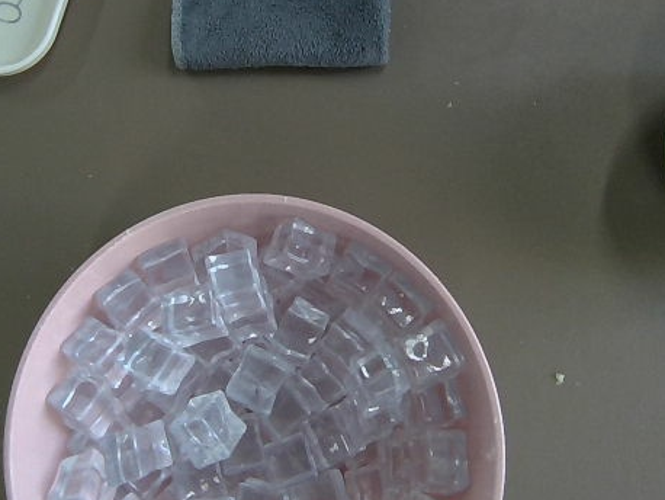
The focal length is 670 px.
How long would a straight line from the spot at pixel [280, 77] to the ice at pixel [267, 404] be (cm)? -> Approximately 18.4 centimeters.
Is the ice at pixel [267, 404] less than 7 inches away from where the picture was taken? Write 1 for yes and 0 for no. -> 0
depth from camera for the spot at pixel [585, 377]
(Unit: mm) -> Approximately 358 millimeters.
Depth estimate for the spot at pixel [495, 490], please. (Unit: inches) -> Approximately 10.4 inches.
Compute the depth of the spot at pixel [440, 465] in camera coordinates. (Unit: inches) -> Approximately 11.4 inches.
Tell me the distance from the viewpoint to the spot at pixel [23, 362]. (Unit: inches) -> Approximately 10.8 inches.
